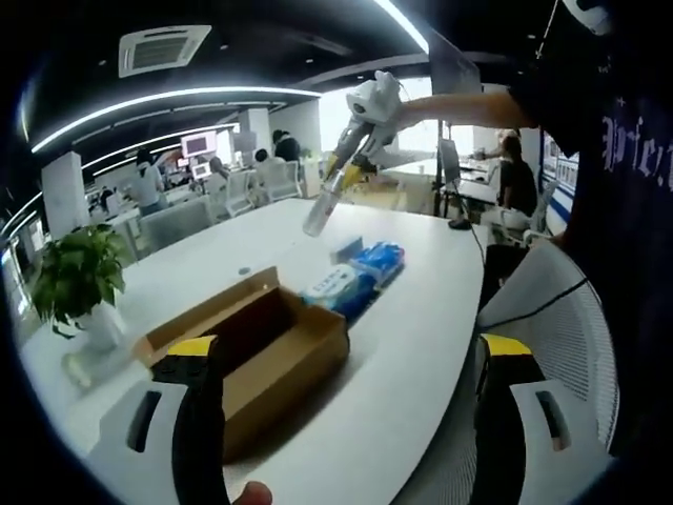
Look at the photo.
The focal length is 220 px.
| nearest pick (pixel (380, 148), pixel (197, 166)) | Pixel (380, 148) |
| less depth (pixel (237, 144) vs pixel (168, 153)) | Pixel (237, 144) |
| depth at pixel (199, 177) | 2.83 metres |
